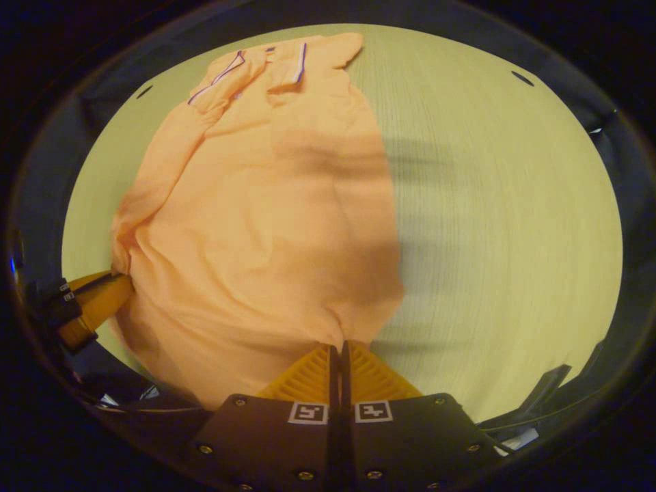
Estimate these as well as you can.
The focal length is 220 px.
(1) how far is the surface at x=178, y=209 from the surface at x=290, y=203 in real life
Use metres.
Solution: 0.110 meters
(2) Where along the depth axis is the surface at x=454, y=111, counting from the camera (metres)?
Solution: 0.149 meters
(3) Depth estimate for the surface at x=404, y=342, please. Use metres.
Solution: 0.133 meters
(4) The surface at x=178, y=209 further away than the surface at x=388, y=313?
Solution: yes
(5) how far away is the surface at x=388, y=313 from the surface at x=404, y=342
Use metres.
Solution: 0.029 meters
